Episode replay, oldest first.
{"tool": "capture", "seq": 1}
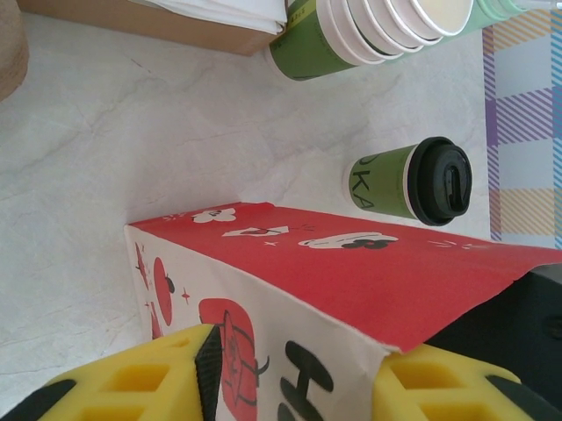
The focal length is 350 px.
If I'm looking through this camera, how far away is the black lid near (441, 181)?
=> 324 millimeters
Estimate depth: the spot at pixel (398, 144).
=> 476 millimeters
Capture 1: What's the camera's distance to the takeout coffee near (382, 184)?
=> 354 millimeters
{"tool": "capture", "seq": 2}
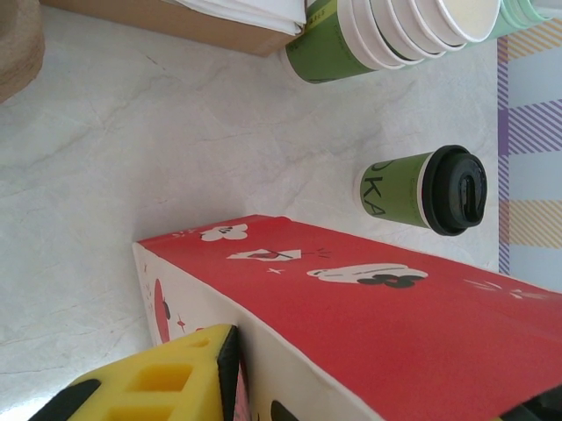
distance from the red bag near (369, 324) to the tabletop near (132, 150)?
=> 249 millimeters
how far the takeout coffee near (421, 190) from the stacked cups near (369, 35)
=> 145 millimeters
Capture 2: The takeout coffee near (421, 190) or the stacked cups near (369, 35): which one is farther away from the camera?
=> the takeout coffee
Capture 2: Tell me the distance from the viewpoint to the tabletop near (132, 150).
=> 273 millimeters
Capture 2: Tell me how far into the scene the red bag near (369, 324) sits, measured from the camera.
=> 79 millimeters
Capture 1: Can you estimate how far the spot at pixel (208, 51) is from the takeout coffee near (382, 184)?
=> 213 millimeters
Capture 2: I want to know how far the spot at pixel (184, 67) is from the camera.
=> 293 millimeters
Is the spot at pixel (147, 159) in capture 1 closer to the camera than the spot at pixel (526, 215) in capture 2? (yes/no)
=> yes
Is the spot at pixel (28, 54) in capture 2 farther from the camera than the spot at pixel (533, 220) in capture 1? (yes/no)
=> no
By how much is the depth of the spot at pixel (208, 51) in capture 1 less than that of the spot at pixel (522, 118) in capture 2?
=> 322 millimeters
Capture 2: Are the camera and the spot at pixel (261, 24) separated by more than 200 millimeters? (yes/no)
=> yes
